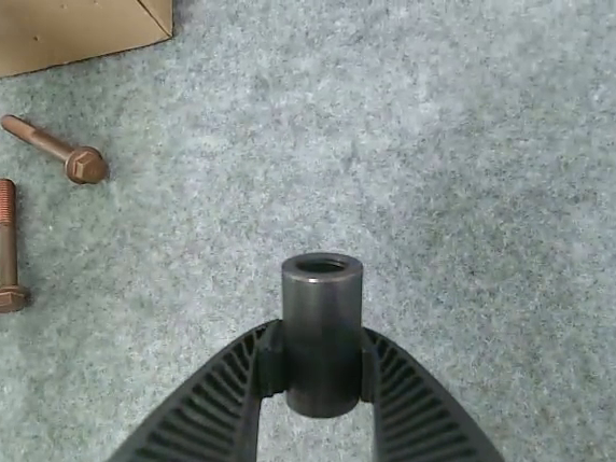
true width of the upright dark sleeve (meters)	0.02
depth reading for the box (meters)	0.25
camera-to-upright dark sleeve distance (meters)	0.12
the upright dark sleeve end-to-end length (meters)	0.04
